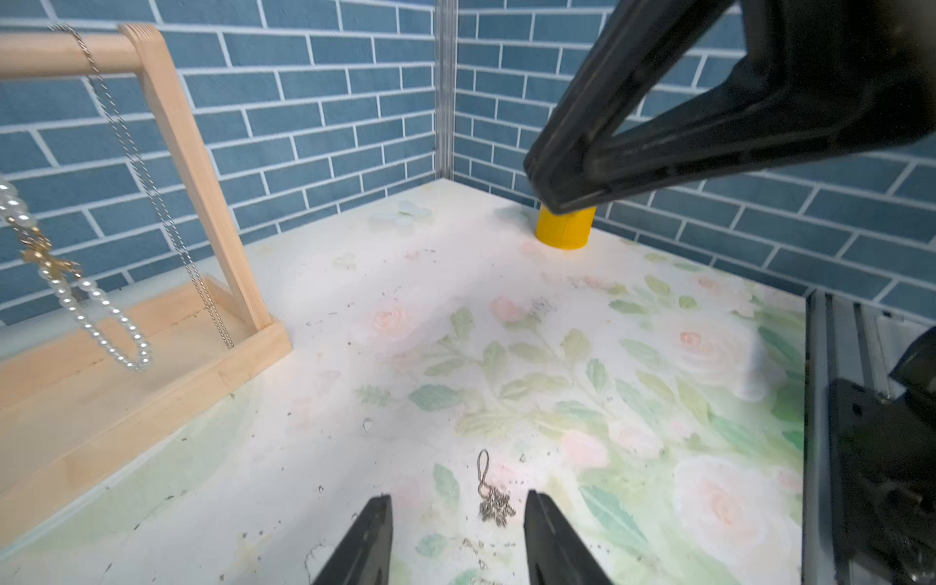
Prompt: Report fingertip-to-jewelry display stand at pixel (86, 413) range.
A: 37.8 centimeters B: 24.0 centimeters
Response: A

